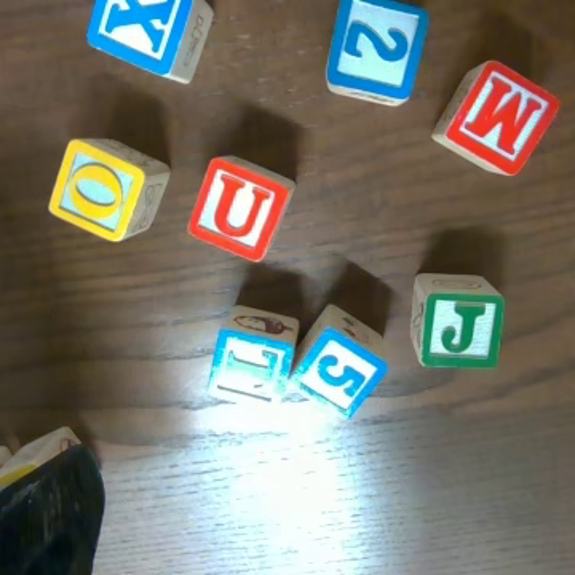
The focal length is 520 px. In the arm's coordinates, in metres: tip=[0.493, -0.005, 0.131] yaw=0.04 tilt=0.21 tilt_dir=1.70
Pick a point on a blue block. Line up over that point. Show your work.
Blue block: pixel (380, 32)
Where the gripper would land: (334, 300)
Gap right in the picture ≈ 0.015 m
Gap up in the picture ≈ 0.099 m
Picture right, in the arm's axes = (cos(yaw), sin(yaw)) = (cos(0.04), sin(0.04)) = (0.999, 0.040)
Picture up, in the arm's axes = (-sin(yaw), cos(yaw)) = (-0.040, 0.999)
Move = gap right × picture right + gap up × picture up = 0.015 × (0.999, 0.040) + 0.099 × (-0.040, 0.999) = (0.011, 0.100) m
Goal = tip + move = (0.493, -0.005) + (0.011, 0.100) = (0.504, 0.095) m
Length of the move = √(0.011² + 0.100²) = 0.101 m
Already lined up (within 0.02 m)? 0.101 ≥ 0.02, so no
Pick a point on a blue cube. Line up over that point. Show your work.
Blue cube: pixel (149, 32)
Where the gripper would land: (334, 300)
Gap right in the picture ≈ -0.063 m
Gap up in the picture ≈ 0.100 m
Picture right, in the arm's axes = (cos(yaw), sin(yaw)) = (cos(0.04), sin(0.04)) = (0.999, 0.040)
Picture up, in the arm's axes = (-sin(yaw), cos(yaw)) = (-0.040, 0.999)
Move = gap right × picture right + gap up × picture up = -0.063 × (0.999, 0.040) + 0.100 × (-0.040, 0.999) = (-0.067, 0.097) m
Goal = tip + move = (0.493, -0.005) + (-0.067, 0.097) = (0.426, 0.092) m
Length of the move = √((-0.067)² + 0.097²) = 0.118 m
Already lined up (within 0.02 m)? 0.118 ≥ 0.02, so no
